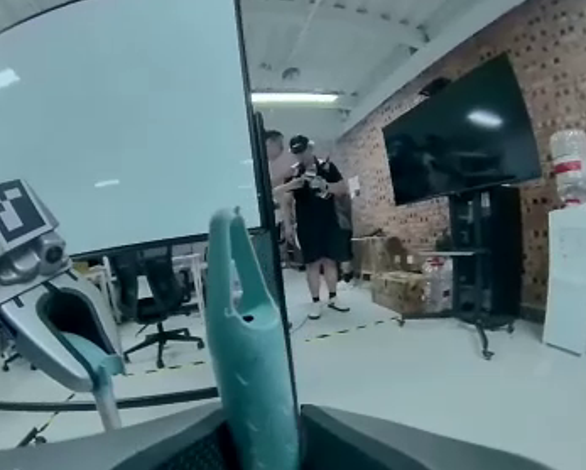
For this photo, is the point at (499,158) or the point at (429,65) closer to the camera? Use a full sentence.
Of the point at (499,158) and the point at (429,65), the lower depth value goes to the point at (499,158).
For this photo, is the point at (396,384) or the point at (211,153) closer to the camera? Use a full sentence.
Of the point at (396,384) and the point at (211,153), the lower depth value goes to the point at (211,153).
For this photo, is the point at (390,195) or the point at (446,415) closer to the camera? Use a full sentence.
Of the point at (390,195) and the point at (446,415), the lower depth value goes to the point at (446,415).
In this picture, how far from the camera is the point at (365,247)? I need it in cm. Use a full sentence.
The distance from the camera to the point at (365,247) is 333cm.
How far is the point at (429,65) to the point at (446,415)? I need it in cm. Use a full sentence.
The Euclidean distance from the point at (429,65) to the point at (446,415) measures 296cm.
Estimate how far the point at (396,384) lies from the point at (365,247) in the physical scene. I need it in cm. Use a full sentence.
The point at (396,384) lies at a distance from the point at (365,247) of about 235cm.
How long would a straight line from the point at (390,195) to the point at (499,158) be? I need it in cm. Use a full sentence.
Measured point to point, the point at (390,195) and the point at (499,158) are 196cm apart.
